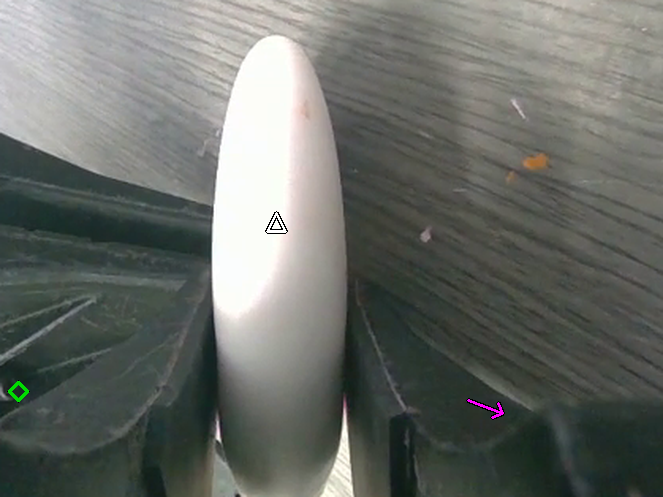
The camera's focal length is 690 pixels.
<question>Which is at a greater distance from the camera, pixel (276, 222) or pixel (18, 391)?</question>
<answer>pixel (18, 391)</answer>
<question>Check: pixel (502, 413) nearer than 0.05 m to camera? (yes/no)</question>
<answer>no</answer>
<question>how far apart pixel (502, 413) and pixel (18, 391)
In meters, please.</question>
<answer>0.134</answer>
